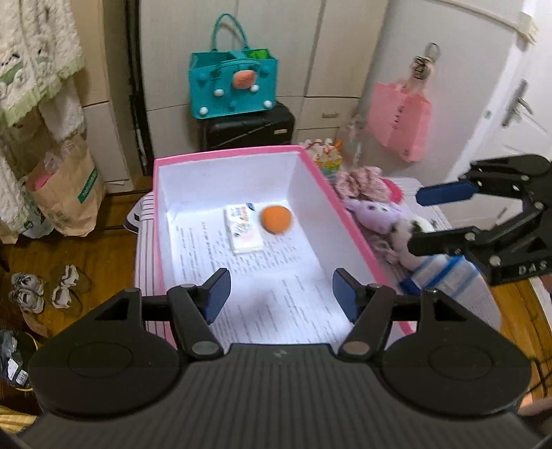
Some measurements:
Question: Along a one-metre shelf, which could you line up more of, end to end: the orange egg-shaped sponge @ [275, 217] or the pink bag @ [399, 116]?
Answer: The orange egg-shaped sponge

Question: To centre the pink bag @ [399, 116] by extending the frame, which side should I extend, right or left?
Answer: Right

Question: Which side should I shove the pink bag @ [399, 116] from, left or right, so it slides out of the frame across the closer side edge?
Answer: Left

